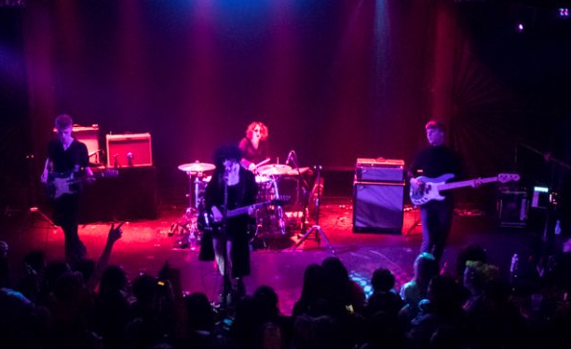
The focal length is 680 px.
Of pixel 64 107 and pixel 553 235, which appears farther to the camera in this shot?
pixel 64 107

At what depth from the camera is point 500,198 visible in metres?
10.3

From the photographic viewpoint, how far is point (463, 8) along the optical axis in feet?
36.4

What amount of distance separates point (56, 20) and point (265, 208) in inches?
193

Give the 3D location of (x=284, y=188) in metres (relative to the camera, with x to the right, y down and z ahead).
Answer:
(-0.02, 0.24, 11.97)

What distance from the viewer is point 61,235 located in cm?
981

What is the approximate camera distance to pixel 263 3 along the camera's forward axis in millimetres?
11443

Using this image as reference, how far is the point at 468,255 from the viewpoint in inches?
224

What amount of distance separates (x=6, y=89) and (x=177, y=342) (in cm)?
829

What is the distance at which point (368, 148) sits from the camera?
11.9 metres

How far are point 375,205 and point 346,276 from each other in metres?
4.81

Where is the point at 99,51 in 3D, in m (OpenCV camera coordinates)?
(-3.16, -2.08, 11.44)

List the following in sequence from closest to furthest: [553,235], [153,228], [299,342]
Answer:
1. [299,342]
2. [553,235]
3. [153,228]

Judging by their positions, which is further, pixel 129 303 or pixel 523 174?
pixel 523 174

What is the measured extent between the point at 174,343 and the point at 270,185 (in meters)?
5.62

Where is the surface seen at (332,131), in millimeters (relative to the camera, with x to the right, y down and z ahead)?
(808, -753, 11872)

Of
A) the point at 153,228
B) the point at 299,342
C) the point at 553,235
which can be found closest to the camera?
the point at 299,342

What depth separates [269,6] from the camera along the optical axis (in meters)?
11.5

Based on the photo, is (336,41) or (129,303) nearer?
(129,303)

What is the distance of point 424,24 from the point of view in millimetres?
11398

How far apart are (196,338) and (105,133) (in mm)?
8215

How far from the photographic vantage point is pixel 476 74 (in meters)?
11.3

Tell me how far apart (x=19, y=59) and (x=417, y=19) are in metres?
6.58
